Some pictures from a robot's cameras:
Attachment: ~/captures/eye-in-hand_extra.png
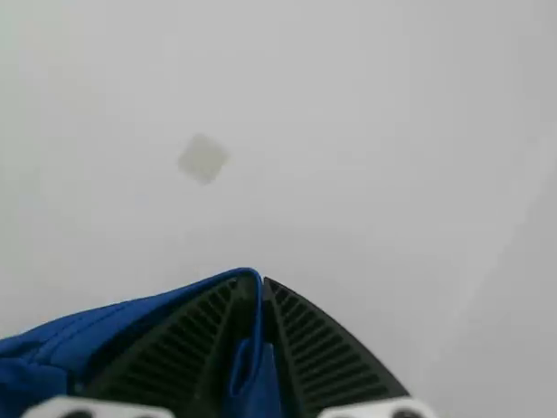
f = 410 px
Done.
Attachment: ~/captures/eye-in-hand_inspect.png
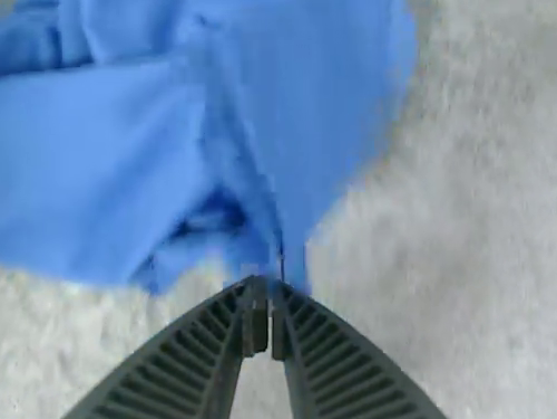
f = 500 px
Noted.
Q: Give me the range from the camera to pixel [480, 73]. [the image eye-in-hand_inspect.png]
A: 0.243 metres
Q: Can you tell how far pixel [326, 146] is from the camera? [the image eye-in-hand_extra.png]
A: 0.545 metres
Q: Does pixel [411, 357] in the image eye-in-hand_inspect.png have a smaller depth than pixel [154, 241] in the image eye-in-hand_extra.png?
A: Yep
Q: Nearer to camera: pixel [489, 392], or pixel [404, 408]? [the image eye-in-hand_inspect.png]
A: Pixel [404, 408]
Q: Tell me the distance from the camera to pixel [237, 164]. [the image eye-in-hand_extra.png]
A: 0.525 metres
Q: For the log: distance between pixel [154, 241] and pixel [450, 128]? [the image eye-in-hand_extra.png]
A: 0.435 metres
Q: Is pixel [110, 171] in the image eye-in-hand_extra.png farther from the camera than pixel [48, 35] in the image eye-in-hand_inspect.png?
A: Yep
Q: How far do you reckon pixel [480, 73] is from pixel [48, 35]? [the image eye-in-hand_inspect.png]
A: 0.195 metres
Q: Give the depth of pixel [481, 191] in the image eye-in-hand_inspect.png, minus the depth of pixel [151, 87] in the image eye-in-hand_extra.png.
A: -0.232 metres
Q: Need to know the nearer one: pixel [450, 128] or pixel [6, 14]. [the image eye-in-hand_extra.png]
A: Pixel [6, 14]
